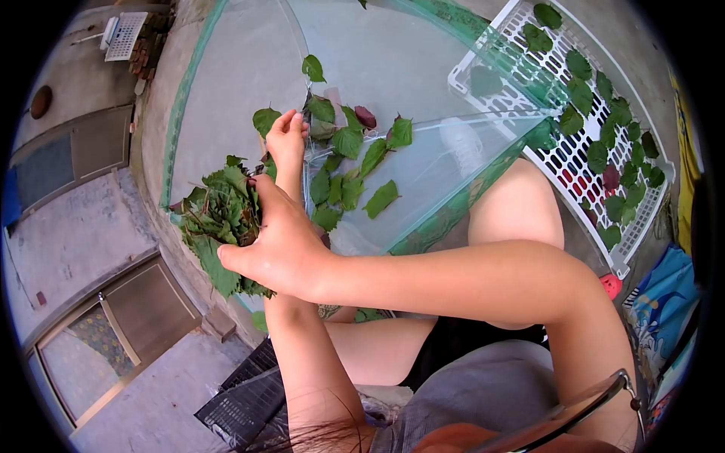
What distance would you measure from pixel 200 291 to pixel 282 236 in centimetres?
219.7

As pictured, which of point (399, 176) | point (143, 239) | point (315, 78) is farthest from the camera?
point (143, 239)

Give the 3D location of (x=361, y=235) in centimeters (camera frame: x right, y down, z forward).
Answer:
(0.6, 0.7, 33.7)

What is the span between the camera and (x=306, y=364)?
0.817ft

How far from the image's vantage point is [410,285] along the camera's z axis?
15.8 cm

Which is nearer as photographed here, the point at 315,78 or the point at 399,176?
the point at 399,176

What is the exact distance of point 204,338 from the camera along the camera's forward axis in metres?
1.515

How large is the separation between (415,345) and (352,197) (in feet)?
1.162

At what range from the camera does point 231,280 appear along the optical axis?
0.658 feet

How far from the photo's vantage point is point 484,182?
19.1 centimetres

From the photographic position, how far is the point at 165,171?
1.375 feet

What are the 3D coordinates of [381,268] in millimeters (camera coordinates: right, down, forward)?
(17, 27, 164)

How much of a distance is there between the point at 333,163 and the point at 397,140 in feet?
0.523

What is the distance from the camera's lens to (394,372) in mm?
455

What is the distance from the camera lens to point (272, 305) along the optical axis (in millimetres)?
302

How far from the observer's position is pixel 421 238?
248 mm

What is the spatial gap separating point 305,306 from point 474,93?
0.511 meters

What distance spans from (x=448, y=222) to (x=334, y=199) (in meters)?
0.279

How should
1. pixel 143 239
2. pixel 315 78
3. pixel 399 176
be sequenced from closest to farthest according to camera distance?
pixel 399 176, pixel 315 78, pixel 143 239

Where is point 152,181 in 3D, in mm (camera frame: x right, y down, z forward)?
(-2081, -496, 1596)

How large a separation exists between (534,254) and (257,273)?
0.708 ft
